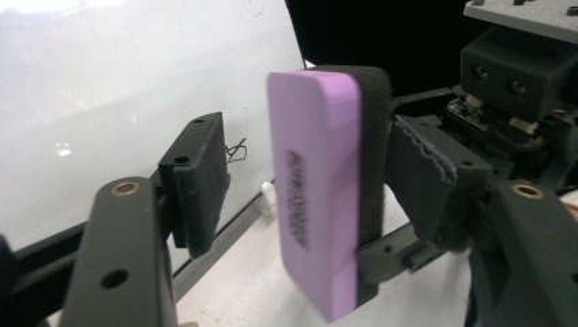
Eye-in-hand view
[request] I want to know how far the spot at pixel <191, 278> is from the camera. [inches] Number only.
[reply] 8.5
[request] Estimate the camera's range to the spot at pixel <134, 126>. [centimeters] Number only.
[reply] 17.0
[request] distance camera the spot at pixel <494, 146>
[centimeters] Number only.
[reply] 15.1
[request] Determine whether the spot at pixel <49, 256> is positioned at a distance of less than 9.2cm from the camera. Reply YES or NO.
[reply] YES
